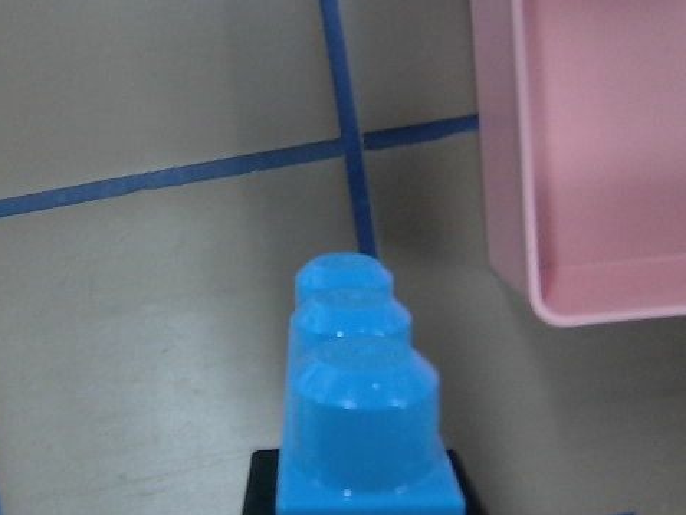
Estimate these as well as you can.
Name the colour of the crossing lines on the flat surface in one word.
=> Blue
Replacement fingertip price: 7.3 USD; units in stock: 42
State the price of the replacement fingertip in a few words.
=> 7.3 USD
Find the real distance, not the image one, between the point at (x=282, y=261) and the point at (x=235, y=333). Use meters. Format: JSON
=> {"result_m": 0.049}
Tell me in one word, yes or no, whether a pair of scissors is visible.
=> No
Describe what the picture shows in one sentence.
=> A blue ridged gripper part points over a greyish-brown surface marked with crossing blue lines, with an open pink container at the right.
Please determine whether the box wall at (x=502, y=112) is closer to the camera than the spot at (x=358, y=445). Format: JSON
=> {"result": false}
